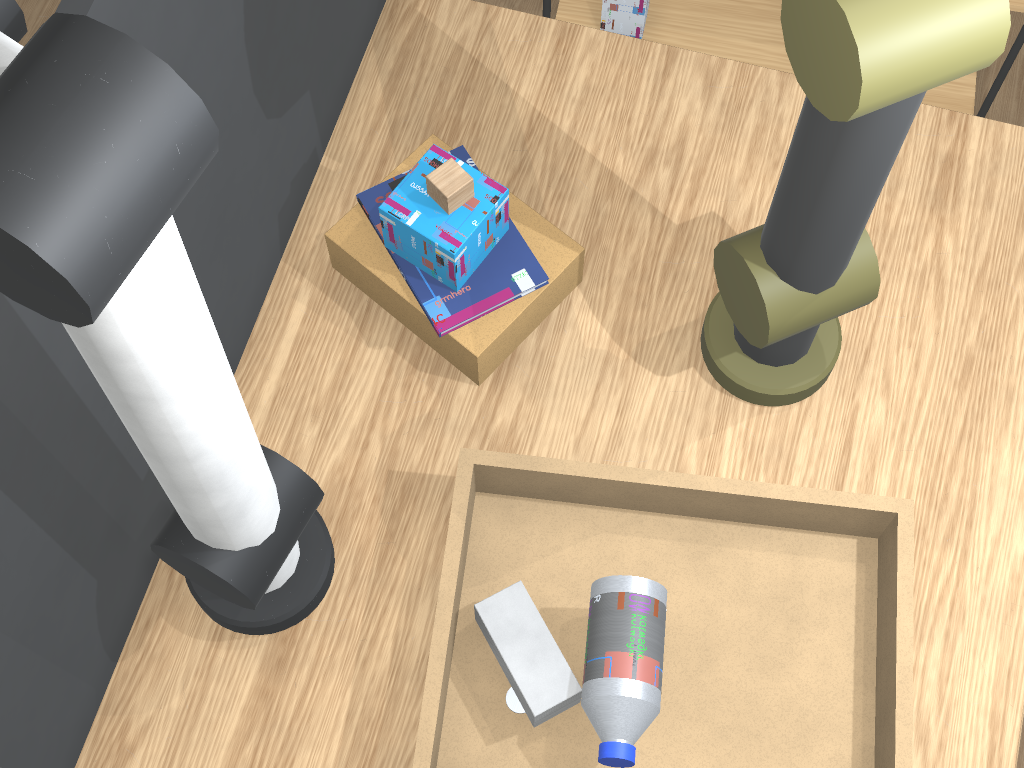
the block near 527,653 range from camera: 1.2 m.
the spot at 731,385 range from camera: 1.3 m.
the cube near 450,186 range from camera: 1.2 m.
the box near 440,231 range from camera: 1.2 m.
